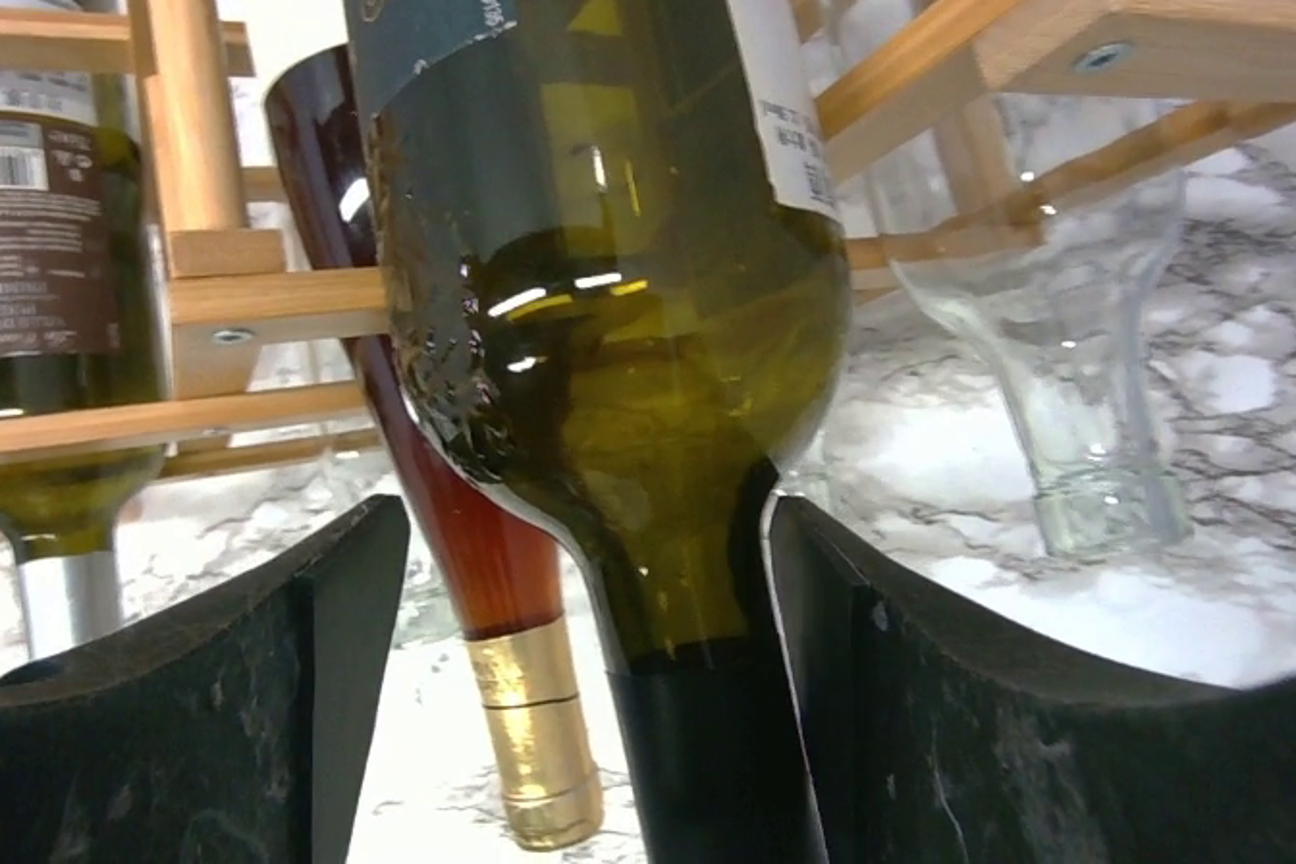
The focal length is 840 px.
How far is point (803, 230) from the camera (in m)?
0.113
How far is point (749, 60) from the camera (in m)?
0.112
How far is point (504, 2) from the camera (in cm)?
10.8
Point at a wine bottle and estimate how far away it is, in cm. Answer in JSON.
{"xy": [614, 267], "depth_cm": 10.7}
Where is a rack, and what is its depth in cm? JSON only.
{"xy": [1268, 43], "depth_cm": 11.8}
